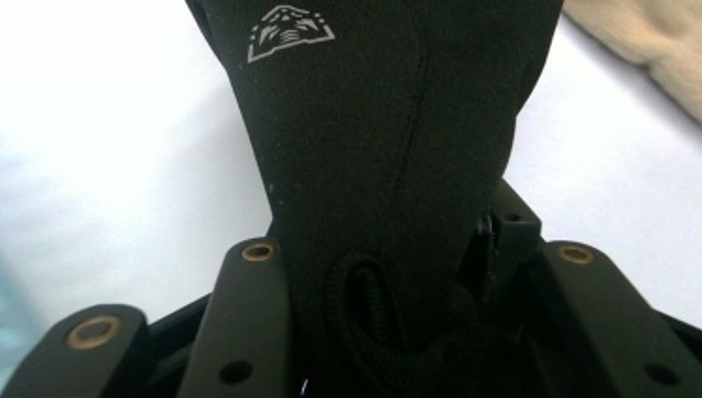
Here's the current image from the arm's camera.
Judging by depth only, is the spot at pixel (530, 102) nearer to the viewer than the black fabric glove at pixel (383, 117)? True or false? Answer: false
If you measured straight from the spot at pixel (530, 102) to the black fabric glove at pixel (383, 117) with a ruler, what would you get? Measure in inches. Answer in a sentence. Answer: The 3D distance between the spot at pixel (530, 102) and the black fabric glove at pixel (383, 117) comes to 5.9 in.
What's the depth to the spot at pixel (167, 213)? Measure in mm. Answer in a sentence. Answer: The z-distance from the camera to the spot at pixel (167, 213) is 184 mm.
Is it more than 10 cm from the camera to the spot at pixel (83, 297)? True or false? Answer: true
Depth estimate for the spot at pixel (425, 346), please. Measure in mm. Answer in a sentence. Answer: The camera sees the spot at pixel (425, 346) at a depth of 75 mm.
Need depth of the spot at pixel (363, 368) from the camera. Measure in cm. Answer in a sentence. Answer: The distance between the lens and the spot at pixel (363, 368) is 6.8 cm.
